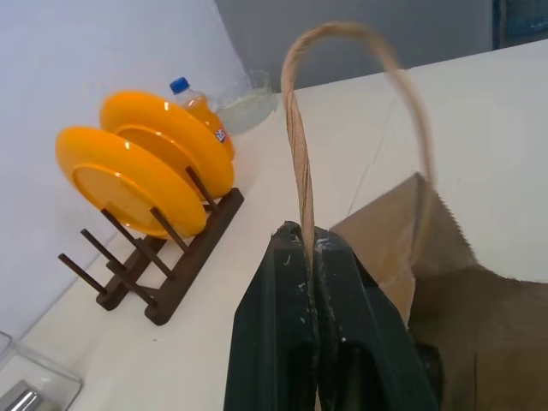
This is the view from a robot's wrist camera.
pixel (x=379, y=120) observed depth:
49.2 cm.
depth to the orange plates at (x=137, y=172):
33.5 cm.
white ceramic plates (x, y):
No white ceramic plates in view.
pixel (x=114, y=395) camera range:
33.2 cm.
